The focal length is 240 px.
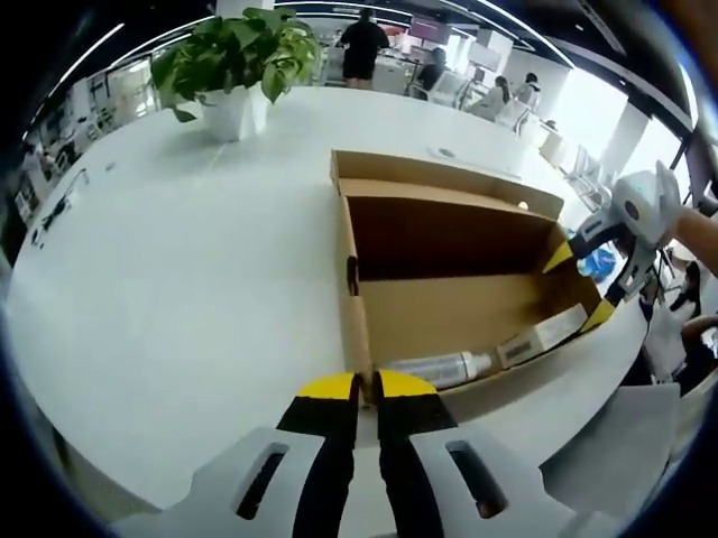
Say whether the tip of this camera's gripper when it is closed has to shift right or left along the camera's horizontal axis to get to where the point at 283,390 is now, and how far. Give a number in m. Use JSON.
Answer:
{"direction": "left", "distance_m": 0.068}

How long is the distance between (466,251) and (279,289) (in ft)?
0.685

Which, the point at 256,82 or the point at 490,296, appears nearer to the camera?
the point at 490,296

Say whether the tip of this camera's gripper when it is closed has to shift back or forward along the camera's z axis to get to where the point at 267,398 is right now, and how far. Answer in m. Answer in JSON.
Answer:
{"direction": "forward", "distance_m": 0.038}

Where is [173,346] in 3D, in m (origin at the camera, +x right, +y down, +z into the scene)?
(-0.190, 0.078, 0.163)

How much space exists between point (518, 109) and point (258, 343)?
3459 millimetres

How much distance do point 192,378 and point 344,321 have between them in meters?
0.160

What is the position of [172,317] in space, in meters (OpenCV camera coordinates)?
(-0.202, 0.053, 0.179)

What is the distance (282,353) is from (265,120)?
21.96 inches

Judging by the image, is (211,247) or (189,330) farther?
(211,247)

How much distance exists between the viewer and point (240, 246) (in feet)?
0.806

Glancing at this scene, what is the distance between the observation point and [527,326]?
24.1 centimetres

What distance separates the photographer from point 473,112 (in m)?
2.515

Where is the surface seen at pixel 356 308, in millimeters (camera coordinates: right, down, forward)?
(-6, 22, 125)

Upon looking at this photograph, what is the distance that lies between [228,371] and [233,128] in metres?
0.457

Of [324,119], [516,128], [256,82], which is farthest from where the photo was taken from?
[516,128]

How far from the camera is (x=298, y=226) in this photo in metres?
0.277

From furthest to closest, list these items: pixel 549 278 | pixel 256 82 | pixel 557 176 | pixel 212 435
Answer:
pixel 557 176
pixel 256 82
pixel 549 278
pixel 212 435

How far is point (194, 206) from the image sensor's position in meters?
0.271

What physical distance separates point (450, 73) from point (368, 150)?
2.431 metres

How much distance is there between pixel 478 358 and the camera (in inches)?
7.36

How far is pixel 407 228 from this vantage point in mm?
213

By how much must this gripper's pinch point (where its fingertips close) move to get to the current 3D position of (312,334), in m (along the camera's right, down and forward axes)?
(-0.047, 0.011, 0.080)

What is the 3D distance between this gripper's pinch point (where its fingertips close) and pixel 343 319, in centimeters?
9.6

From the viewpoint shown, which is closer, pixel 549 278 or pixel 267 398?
pixel 267 398

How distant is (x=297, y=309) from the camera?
21.5 cm

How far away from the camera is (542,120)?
9.448 feet
